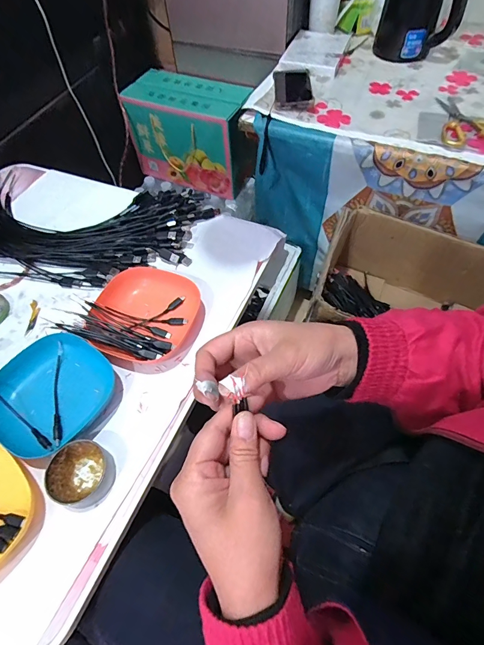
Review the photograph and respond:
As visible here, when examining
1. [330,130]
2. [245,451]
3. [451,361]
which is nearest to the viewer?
[245,451]

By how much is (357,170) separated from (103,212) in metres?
0.486

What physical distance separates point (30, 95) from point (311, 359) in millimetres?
825

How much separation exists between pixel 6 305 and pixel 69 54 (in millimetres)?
600

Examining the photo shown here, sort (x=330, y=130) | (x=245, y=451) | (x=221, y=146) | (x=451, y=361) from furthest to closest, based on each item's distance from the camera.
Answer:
(x=221, y=146)
(x=330, y=130)
(x=451, y=361)
(x=245, y=451)

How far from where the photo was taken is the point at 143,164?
43.22 inches

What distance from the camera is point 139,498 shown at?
39.1 centimetres

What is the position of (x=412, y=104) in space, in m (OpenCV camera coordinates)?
(0.345, -0.442, 0.739)

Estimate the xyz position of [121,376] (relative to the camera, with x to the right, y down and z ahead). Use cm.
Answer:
(-15.4, 6.9, 46.5)

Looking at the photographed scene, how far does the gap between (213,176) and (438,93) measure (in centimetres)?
55.9

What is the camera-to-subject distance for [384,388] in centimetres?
33.3

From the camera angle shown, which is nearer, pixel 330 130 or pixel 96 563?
pixel 96 563

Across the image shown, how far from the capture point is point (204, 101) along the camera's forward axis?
36.33 inches

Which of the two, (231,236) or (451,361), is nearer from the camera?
(451,361)

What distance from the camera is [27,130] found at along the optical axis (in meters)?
0.770

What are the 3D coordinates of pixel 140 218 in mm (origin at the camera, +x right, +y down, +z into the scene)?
(-163, -168, 587)

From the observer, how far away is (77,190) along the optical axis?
2.215 ft

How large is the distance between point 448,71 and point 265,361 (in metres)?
0.912

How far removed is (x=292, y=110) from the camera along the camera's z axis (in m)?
0.728

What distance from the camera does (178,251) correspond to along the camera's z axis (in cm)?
56.9

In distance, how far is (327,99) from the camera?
0.765 metres

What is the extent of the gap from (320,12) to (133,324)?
0.907m

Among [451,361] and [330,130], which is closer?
[451,361]
